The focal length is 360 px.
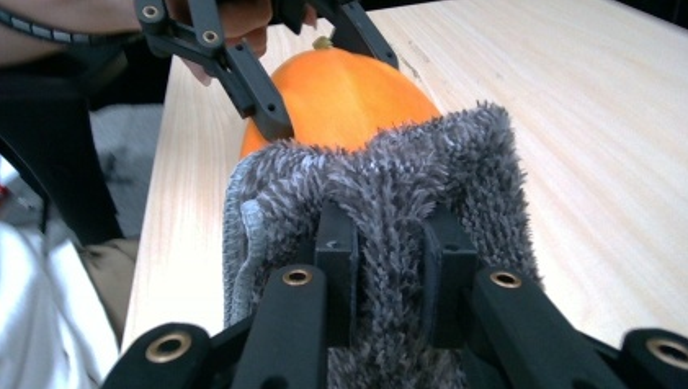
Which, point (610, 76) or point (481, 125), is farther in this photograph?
point (610, 76)

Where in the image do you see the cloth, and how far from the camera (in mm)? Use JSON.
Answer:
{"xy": [391, 180], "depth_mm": 82}

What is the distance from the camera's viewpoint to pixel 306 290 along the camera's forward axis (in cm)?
6.4

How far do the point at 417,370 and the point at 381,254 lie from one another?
1.11 inches

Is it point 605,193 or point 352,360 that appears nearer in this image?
point 352,360

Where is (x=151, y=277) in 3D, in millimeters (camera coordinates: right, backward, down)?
(-122, -224, 52)

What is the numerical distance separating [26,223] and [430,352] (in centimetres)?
150.3

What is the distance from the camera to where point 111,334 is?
27.4 cm

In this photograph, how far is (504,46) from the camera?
0.42 m

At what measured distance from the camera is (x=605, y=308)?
0.19 meters

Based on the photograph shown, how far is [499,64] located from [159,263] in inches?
15.00

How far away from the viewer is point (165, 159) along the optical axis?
30.5cm

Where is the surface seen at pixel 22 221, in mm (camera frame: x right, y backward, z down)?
(-1056, -1161, 88)

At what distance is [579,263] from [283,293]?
217mm

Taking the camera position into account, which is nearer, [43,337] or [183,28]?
[183,28]

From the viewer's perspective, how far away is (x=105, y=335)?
27.1 cm

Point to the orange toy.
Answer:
[350, 90]

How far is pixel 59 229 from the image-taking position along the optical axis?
1.13m

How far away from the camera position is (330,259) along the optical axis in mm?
71
